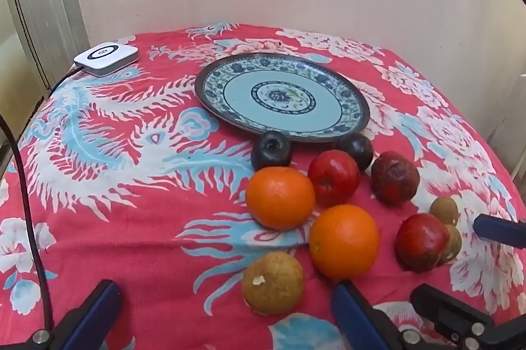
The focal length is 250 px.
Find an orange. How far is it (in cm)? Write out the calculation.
Location: (280, 199)
Endpoints: (245, 198), (315, 198)
Size in pixels = 315 − 245 = 70 px
True size ≈ 3.4 cm
Distance = focal length × true size ÷ size in pixels = 250 × 3.4 ÷ 70 = 12.1 cm
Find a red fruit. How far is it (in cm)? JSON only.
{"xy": [422, 238], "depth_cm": 10.1}
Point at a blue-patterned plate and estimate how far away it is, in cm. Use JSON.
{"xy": [260, 91], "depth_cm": 20.1}
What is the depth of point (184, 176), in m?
0.150
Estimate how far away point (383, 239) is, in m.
0.126
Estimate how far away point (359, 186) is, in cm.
14.7
